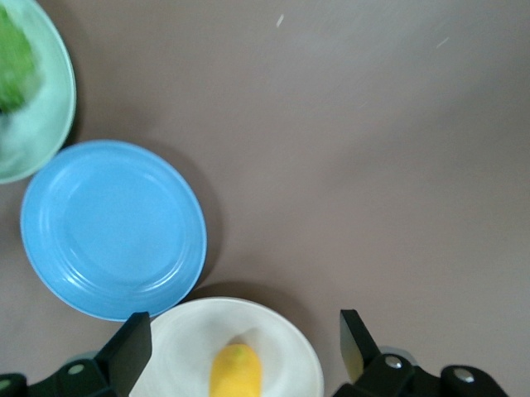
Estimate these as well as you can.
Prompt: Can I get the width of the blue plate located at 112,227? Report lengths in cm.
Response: 19.3 cm, roughly.

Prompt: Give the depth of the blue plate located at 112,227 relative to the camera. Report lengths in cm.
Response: The blue plate located at 112,227 sits about 34.7 cm away.

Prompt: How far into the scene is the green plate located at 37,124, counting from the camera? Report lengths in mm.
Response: It's 325 mm away.

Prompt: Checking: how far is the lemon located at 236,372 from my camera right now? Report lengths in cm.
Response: Its depth is about 32.2 cm.

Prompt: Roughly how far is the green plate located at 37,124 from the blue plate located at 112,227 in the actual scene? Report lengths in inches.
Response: approx 5.1 in

